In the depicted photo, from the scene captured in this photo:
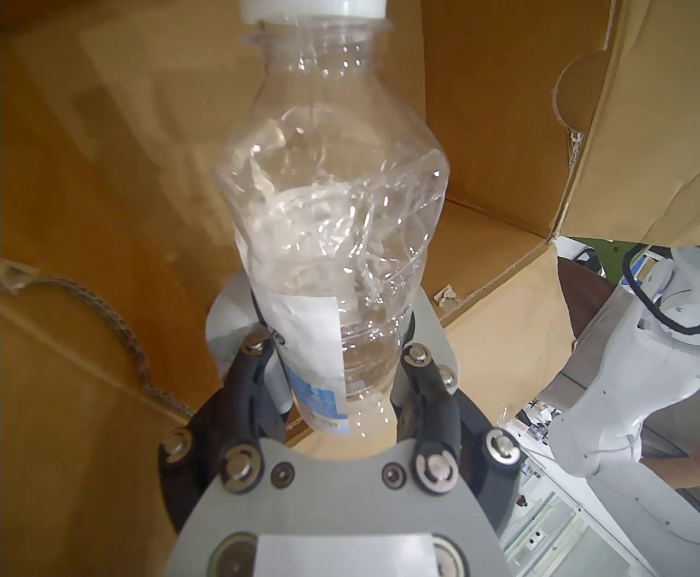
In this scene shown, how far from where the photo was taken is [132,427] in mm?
84

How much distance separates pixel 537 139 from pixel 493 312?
13.9cm

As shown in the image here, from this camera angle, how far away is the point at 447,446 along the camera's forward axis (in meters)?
0.064

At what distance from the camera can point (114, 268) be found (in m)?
0.124

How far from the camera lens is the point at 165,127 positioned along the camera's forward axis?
0.560ft

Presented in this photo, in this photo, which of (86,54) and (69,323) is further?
(86,54)

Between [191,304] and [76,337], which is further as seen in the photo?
[191,304]

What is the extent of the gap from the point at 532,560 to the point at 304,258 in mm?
7184

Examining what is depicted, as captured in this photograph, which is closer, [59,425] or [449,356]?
[59,425]

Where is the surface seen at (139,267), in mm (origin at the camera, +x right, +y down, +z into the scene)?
(-122, -14, 154)

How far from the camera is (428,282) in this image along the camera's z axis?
220 mm

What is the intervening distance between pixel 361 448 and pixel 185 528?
0.143 metres

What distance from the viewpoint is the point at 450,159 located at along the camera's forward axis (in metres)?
0.273

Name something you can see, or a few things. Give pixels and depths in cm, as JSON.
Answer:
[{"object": "bottle", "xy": [328, 235], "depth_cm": 6.9}]

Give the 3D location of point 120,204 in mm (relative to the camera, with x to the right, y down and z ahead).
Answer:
(-155, -61, 175)

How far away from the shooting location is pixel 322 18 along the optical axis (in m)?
0.052

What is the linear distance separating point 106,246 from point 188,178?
0.300ft

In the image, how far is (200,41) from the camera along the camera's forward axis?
15.5 centimetres
